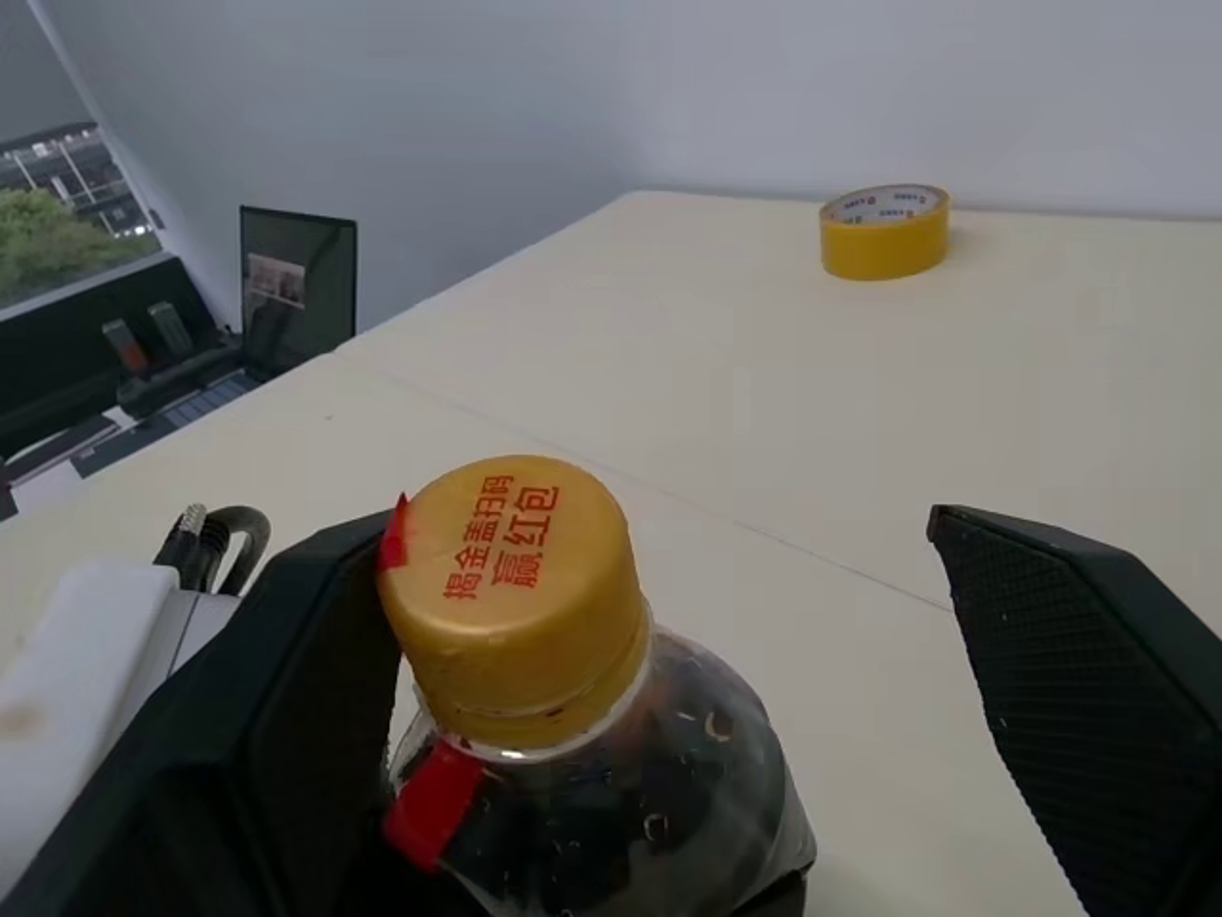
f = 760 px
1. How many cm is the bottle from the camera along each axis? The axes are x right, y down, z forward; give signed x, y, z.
-0.1, 3.8, 9.2
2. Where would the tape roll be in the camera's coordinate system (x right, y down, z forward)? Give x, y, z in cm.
20.6, -15.9, 53.2
